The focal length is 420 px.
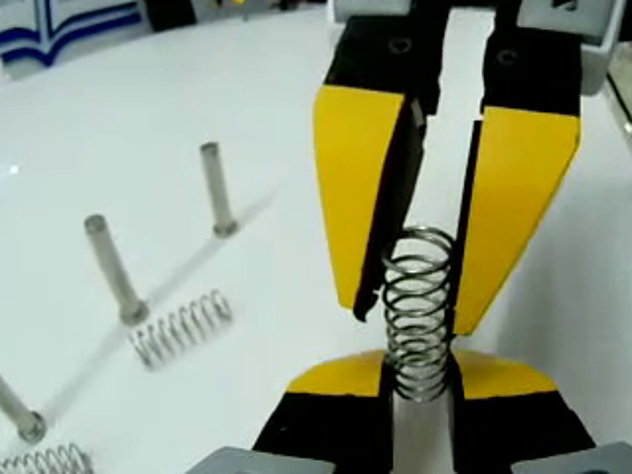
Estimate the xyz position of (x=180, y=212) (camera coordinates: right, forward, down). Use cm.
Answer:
(-9.6, 28.5, -1.4)

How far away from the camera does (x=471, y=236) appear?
2.95 inches

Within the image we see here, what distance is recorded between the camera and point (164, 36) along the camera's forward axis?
3.407ft

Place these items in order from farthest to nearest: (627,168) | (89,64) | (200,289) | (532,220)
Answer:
(89,64)
(627,168)
(200,289)
(532,220)

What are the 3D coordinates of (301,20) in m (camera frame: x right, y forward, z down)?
(-0.064, 1.091, -0.612)

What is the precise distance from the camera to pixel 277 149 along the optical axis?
14.20 inches

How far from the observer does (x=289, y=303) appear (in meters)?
0.21

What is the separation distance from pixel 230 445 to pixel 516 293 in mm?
154

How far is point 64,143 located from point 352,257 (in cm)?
45.6

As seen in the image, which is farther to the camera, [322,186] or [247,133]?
[247,133]

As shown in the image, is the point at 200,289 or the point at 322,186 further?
the point at 200,289

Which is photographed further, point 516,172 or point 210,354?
point 210,354

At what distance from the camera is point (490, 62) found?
0.08 m

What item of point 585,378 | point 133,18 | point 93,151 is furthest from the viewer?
point 133,18

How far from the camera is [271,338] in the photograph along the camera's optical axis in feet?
0.63

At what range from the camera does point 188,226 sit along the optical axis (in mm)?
272

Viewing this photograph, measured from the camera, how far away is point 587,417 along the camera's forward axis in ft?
0.43

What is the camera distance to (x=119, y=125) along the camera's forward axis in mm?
446

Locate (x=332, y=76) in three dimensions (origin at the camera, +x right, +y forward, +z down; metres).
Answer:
(0.003, 0.088, -0.035)

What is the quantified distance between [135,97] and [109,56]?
1.598ft

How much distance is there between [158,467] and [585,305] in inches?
8.22

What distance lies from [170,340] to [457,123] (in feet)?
1.08

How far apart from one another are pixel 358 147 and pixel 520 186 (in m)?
0.03
